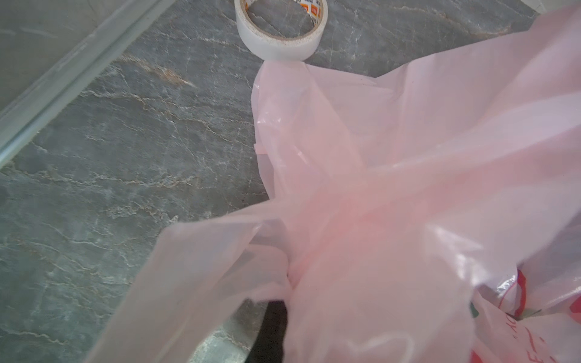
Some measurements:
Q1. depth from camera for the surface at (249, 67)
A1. roughly 20.2 cm

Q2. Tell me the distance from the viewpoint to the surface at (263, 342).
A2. roughly 6.1 cm

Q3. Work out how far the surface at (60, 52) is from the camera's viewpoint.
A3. roughly 21.6 cm

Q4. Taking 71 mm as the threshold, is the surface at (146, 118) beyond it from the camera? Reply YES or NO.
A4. YES

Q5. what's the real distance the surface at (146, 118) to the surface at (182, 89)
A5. roughly 3.9 cm

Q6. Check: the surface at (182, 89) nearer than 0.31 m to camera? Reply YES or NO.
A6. YES

